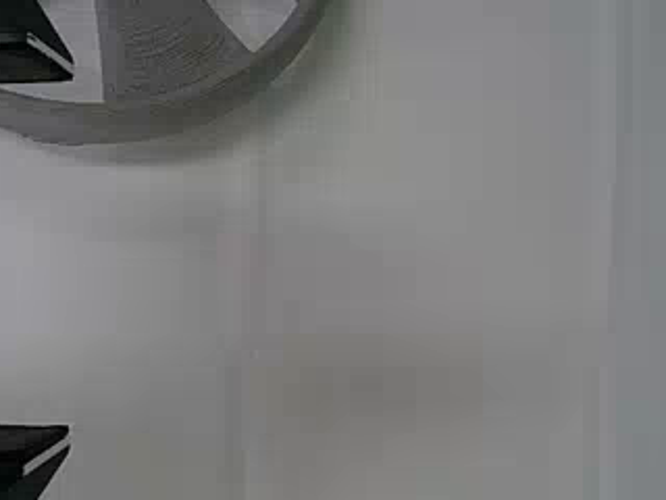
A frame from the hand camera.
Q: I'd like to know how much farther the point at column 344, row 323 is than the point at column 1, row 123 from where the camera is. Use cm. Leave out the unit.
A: 9.6
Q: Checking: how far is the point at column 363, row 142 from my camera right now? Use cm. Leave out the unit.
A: 31.5
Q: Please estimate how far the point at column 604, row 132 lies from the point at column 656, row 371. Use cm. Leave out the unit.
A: 19.8
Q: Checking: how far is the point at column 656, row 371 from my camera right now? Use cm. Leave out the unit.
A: 38.4
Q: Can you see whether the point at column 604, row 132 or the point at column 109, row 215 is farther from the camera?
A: point at column 604, row 132
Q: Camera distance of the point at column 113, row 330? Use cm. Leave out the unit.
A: 25.9
